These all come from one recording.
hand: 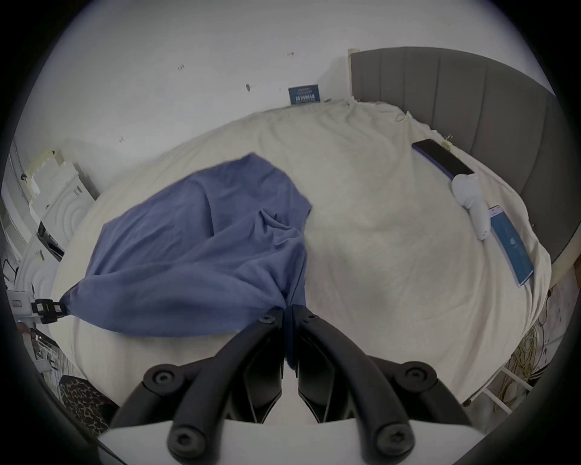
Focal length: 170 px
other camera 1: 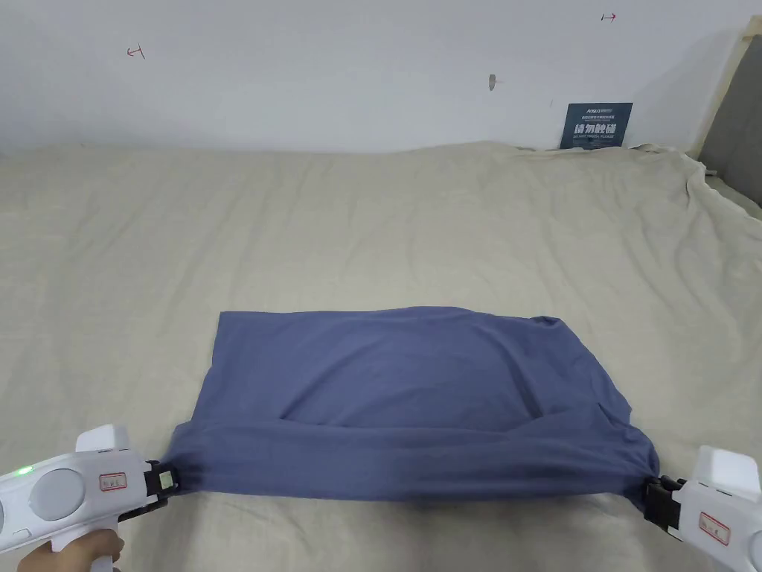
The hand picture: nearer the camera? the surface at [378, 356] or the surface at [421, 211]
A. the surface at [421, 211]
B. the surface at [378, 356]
B.
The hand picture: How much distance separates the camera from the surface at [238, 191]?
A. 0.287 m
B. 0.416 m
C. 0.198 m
A.
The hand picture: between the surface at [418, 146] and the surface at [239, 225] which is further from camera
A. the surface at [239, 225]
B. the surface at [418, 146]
B.
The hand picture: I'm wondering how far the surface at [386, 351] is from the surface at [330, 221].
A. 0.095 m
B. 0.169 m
B.
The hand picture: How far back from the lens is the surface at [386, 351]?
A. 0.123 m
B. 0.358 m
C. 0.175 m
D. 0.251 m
A.
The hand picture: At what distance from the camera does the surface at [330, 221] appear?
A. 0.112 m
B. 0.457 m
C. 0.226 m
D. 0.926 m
C.
